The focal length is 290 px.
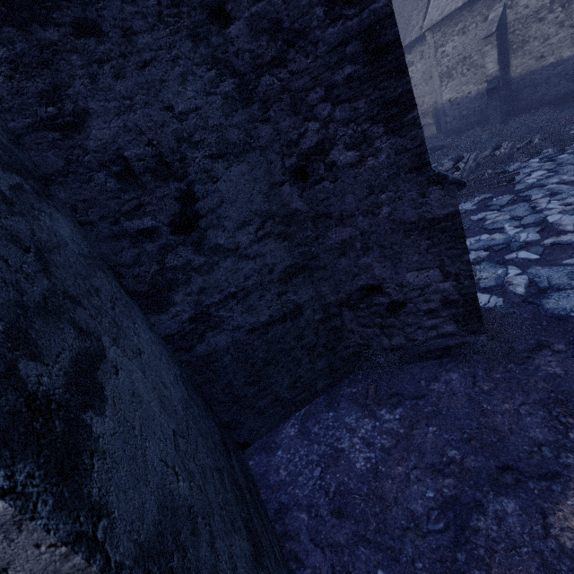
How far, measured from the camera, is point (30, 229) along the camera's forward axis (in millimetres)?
1527

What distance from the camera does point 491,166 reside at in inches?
372

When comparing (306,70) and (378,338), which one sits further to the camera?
(378,338)

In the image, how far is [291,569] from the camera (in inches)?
97.5

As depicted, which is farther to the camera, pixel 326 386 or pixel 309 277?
pixel 326 386

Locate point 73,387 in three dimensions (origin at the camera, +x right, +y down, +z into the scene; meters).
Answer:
(-0.81, 0.38, 1.08)

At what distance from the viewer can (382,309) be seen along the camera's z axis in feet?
12.0

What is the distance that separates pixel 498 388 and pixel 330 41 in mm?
3882

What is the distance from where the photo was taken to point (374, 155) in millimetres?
2887

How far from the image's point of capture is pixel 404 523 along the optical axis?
96.7 inches

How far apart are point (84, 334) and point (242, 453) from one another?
9.44ft

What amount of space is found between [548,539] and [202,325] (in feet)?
10.9

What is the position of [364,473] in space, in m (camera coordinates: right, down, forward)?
(0.79, 1.91, 2.93)

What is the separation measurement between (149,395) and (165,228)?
168 cm

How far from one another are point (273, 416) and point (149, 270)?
2.45 metres

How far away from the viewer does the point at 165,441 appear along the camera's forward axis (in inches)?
62.4

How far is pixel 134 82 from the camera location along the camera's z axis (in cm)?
249

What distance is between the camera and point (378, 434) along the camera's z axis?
10.7ft

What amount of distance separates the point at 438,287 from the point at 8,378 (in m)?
3.63

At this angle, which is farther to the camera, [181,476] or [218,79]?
[218,79]

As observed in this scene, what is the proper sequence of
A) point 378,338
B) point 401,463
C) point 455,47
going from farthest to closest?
point 455,47 → point 378,338 → point 401,463

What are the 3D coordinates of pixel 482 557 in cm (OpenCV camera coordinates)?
(143, 199, 211)

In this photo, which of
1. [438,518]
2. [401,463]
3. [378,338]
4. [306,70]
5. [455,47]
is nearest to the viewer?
[438,518]
